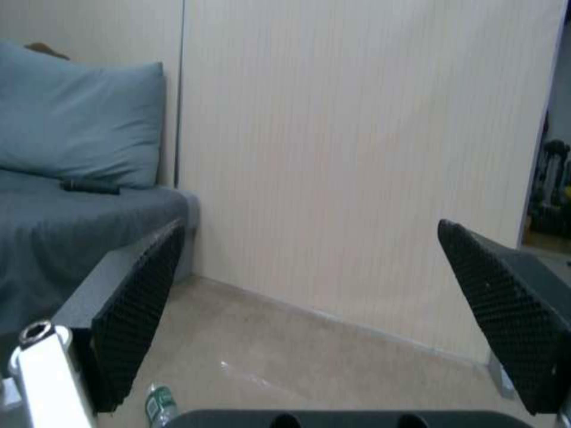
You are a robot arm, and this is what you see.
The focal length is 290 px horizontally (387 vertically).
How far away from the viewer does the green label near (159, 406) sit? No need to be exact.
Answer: approx. 602 millimetres
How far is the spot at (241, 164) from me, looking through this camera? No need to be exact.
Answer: approx. 1188 millimetres
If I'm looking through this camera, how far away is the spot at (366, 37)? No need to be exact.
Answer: approx. 994 millimetres
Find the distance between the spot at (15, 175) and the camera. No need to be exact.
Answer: approx. 1007 millimetres
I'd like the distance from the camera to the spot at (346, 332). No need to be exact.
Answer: approx. 1077 millimetres
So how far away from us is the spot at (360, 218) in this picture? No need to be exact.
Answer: approx. 1071 millimetres
